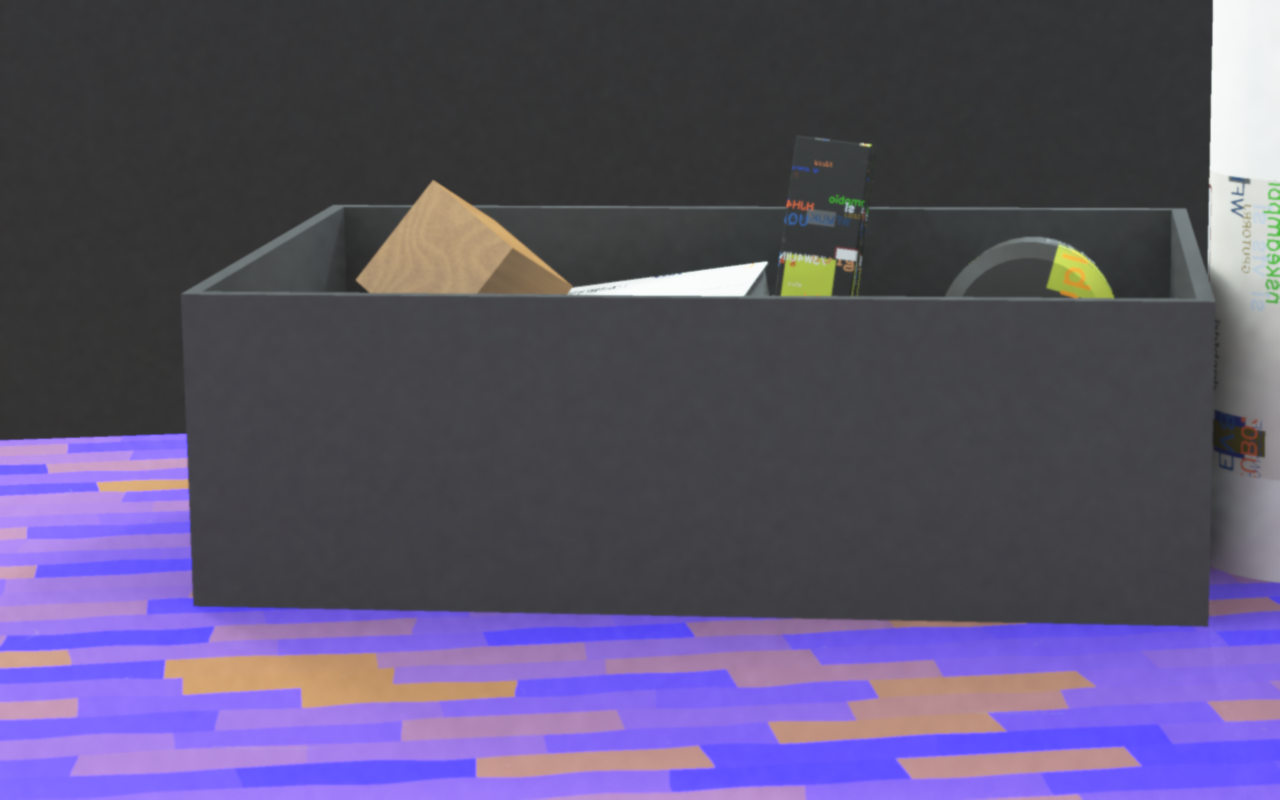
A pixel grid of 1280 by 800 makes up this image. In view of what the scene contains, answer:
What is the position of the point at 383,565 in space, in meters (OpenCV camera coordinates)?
(-0.096, 0.062, 1.208)

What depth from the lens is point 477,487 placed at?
3.929 ft

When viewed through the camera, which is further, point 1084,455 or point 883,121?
point 883,121

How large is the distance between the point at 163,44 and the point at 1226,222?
0.81m

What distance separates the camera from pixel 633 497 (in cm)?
119.1

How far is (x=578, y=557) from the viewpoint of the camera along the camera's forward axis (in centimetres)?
119.8

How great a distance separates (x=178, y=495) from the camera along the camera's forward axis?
1414 millimetres

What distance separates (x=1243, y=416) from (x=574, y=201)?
0.73 meters

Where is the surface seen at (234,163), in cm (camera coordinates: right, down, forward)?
(-23.6, -13.8, 187.0)

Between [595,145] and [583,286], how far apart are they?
46.7 cm

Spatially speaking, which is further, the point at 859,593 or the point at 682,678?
the point at 859,593

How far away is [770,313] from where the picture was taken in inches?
46.11

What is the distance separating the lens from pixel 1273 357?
122.2 centimetres

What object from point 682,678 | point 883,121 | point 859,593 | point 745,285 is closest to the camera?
point 682,678

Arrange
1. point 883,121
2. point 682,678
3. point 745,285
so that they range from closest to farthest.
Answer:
1. point 682,678
2. point 745,285
3. point 883,121

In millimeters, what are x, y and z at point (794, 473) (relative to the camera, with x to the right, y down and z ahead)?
(57, 27, 1181)

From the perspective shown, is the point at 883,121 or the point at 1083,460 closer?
the point at 1083,460

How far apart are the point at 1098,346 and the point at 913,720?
0.578 feet

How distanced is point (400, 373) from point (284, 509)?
70 millimetres

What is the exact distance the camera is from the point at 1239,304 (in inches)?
48.41

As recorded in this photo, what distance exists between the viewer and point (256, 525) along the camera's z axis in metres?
1.21

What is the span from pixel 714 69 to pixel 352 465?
741mm

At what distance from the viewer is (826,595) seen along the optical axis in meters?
1.19
